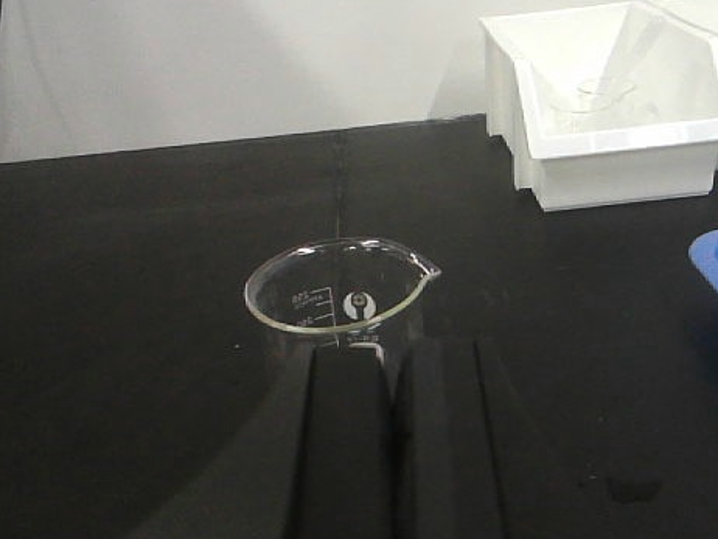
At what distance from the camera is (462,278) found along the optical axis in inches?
20.15

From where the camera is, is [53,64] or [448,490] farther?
[53,64]

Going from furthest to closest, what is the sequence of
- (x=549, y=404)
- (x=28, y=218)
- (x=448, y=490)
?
(x=28, y=218), (x=549, y=404), (x=448, y=490)

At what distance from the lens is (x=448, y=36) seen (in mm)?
776

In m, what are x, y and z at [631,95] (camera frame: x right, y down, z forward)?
(0.247, -0.156, 0.672)

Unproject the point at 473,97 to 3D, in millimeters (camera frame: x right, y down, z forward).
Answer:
(124, -185, 808)

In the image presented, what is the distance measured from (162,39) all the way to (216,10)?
0.213 feet

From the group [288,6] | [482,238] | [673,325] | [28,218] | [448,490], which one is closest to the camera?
[448,490]

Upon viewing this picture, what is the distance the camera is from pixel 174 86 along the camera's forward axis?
0.802m

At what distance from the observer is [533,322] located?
18.01 inches

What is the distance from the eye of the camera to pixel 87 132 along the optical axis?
826 mm

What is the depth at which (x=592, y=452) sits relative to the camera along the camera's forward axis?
0.361 meters

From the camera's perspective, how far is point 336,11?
30.11 inches

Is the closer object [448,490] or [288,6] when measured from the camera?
[448,490]

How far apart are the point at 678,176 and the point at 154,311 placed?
1.279 ft

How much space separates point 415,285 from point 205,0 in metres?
0.536

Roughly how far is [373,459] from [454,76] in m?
0.749

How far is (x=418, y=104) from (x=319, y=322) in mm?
492

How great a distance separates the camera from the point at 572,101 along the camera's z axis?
73.1 cm

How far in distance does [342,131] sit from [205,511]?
0.756 meters

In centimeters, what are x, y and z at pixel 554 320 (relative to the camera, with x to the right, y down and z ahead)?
(11.7, 3.1, 45.6)

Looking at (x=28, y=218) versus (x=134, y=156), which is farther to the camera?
(x=134, y=156)

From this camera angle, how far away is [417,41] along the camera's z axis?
779 millimetres
